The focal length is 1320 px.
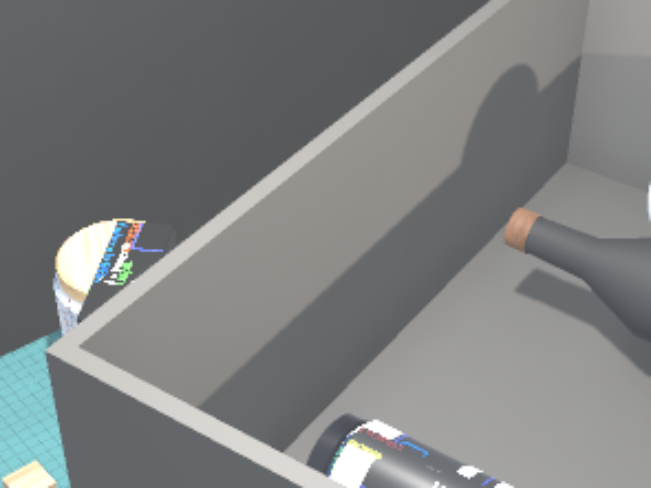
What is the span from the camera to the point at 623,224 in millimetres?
1081

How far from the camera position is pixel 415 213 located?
0.922m

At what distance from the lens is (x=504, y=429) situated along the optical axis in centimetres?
89.8

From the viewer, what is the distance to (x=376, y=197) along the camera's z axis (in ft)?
2.823

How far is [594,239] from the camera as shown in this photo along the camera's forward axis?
93.1cm

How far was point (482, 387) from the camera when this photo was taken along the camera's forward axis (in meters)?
0.930

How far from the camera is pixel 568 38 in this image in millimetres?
1046
